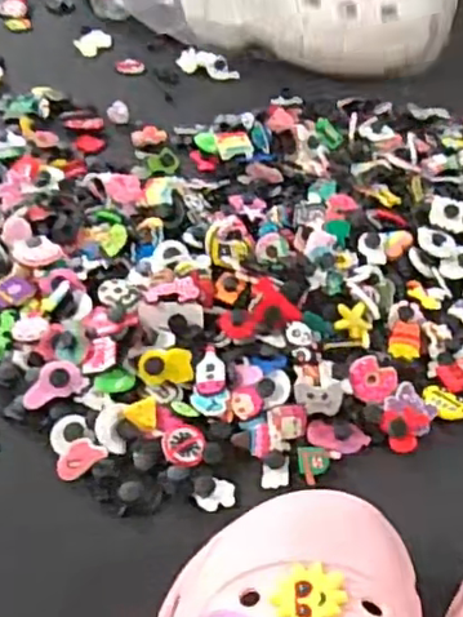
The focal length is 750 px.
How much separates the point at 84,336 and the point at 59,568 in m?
0.138

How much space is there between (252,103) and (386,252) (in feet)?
0.740

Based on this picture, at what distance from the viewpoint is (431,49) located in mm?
745

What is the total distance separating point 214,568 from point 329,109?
1.554ft

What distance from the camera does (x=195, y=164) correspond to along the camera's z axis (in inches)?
24.43

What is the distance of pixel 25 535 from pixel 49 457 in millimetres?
47

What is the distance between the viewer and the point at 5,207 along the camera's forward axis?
54.7cm

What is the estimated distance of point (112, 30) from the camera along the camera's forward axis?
2.560ft

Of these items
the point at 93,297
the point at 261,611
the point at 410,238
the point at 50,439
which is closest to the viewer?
the point at 261,611

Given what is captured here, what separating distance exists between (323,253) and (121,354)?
161 millimetres

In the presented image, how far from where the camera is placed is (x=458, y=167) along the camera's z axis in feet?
2.022

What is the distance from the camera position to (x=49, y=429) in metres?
0.426

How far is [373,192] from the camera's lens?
583mm

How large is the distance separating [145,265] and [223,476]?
6.29 inches

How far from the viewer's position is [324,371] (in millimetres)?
445

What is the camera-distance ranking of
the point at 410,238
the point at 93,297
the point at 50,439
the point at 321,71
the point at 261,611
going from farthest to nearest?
the point at 321,71, the point at 410,238, the point at 93,297, the point at 50,439, the point at 261,611

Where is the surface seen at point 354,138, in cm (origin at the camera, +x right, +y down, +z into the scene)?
(10.5, -14.4, 63.6)

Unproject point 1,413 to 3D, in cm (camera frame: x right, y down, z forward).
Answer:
(-13.3, 6.1, 43.8)

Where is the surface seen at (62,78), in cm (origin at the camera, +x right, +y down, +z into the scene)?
(-15.9, -21.8, 72.4)

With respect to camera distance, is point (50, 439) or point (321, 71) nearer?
point (50, 439)

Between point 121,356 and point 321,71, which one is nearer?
point 121,356

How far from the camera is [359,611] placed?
272 mm

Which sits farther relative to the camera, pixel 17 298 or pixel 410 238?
pixel 410 238
